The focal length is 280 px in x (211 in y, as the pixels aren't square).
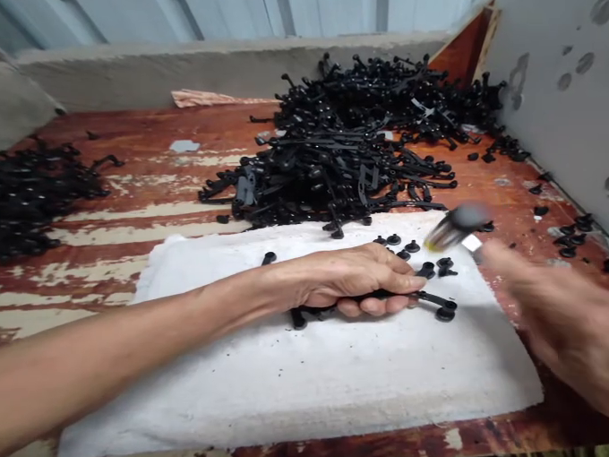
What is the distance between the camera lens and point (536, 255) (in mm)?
262

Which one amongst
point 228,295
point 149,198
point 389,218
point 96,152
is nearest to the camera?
point 228,295

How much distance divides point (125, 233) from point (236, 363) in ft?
0.950

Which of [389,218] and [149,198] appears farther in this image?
[149,198]

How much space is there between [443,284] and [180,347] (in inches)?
8.47

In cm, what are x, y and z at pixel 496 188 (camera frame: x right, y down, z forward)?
(27.3, -7.8, 35.8)

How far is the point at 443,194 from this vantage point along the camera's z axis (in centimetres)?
36.7

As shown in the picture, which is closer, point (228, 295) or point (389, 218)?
point (228, 295)

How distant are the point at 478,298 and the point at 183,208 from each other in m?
0.407

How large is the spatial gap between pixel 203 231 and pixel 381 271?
27.2cm

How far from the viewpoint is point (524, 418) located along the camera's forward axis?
0.159 m

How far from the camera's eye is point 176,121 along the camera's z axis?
2.269 feet

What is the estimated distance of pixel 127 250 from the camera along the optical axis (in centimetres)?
39.6

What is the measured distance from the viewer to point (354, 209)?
33.4cm

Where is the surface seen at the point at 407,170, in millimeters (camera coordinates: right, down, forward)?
(155, -115, 406)

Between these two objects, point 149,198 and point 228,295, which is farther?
point 149,198

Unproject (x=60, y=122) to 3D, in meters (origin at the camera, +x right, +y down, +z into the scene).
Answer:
(-0.492, -0.287, 0.743)

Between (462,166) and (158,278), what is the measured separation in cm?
45.3

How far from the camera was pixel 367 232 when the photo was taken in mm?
310

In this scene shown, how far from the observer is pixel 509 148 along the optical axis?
421mm

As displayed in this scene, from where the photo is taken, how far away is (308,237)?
1.059 feet

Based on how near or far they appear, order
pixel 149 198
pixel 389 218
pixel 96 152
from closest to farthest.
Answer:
1. pixel 389 218
2. pixel 149 198
3. pixel 96 152

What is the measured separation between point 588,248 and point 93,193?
0.679 m
